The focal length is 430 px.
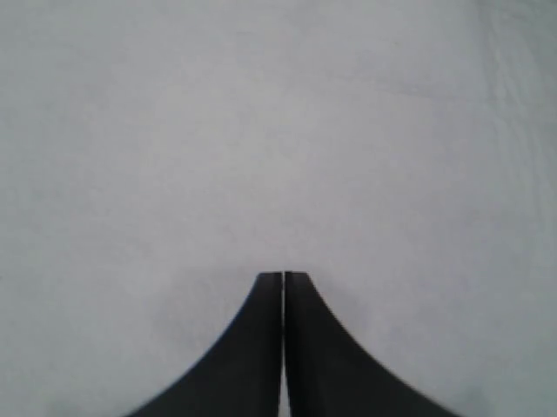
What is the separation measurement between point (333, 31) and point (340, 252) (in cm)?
17.2

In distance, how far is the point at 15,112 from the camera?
0.734ft

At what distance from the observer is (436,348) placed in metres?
0.188

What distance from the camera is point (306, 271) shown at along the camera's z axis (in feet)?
0.654

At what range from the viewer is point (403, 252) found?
21.3cm

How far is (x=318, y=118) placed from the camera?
0.255m

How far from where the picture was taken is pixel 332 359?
7.5cm

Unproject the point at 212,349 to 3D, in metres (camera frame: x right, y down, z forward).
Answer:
(-0.012, 0.029, 0.079)

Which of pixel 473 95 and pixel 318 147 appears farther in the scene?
pixel 473 95

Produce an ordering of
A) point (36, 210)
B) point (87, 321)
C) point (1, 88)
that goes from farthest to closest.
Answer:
point (1, 88) > point (36, 210) > point (87, 321)

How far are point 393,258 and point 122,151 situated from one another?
146mm

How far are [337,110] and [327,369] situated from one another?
0.207 meters

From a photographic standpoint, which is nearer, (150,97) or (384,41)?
(150,97)

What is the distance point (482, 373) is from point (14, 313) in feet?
0.636

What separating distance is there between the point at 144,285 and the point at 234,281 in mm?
39

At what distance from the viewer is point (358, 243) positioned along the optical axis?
212 millimetres

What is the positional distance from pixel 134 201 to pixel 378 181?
0.417 feet

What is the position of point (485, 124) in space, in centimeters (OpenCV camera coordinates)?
(13.0, -4.1, 27.4)

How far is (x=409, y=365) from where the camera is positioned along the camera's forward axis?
0.598 feet

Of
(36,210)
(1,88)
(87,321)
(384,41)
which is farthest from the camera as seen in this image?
(384,41)

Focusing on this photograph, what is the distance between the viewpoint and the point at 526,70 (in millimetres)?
313

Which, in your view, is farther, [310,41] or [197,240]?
[310,41]

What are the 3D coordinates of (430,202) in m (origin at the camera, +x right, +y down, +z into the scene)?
(0.082, 0.007, 0.232)
